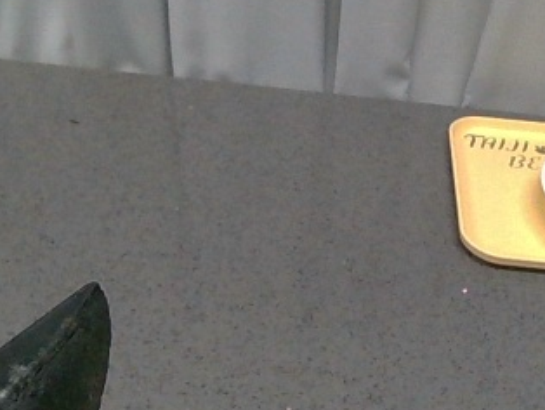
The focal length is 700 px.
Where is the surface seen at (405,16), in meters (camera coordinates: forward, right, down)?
(0.693, 0.136, -0.192)

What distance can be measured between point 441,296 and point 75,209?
0.305 meters

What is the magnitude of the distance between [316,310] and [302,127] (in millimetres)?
266

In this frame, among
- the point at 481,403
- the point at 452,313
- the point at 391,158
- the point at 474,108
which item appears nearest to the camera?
the point at 481,403

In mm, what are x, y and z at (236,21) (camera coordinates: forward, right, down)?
(731, -37, -193)

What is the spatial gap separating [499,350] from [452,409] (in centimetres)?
6.6

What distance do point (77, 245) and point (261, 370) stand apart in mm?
193

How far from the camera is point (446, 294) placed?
1.642 ft

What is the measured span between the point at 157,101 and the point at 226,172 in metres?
0.163

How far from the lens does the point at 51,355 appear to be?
0.274 ft

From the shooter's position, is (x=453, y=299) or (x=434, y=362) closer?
(x=434, y=362)

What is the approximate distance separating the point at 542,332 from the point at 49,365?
0.446 m

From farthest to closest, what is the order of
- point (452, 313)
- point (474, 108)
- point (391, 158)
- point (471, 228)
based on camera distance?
point (474, 108)
point (391, 158)
point (471, 228)
point (452, 313)

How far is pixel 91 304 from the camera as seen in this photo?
94mm

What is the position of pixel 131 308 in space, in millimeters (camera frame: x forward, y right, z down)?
(489, -96, 71)

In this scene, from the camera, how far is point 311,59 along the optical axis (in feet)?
2.439

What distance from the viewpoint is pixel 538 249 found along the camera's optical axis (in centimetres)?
54.4

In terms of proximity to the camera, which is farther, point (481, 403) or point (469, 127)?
point (469, 127)

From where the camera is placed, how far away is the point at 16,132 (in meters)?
0.691

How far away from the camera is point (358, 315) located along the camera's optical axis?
483 mm

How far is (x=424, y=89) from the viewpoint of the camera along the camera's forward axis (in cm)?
74.2

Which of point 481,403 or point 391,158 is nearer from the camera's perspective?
point 481,403

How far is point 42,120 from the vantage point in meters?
0.711
